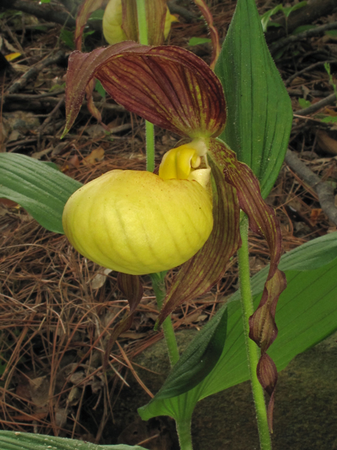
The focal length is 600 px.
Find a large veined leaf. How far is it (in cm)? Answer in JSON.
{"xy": [197, 358], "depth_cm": 21.3}
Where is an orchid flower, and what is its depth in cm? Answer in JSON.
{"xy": [232, 182], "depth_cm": 20.9}
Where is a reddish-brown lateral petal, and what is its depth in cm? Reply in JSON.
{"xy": [273, 238], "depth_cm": 20.0}
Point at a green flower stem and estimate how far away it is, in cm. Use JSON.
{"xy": [168, 320], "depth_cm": 25.7}
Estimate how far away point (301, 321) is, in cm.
22.6
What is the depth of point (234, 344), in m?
0.233
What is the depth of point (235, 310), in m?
0.226
